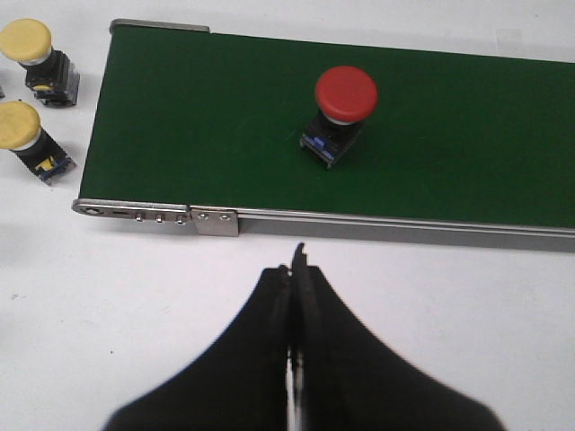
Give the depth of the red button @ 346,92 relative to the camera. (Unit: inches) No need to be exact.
11 inches

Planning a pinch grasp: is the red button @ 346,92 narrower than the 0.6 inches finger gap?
No

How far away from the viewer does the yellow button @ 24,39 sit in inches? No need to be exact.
13 inches

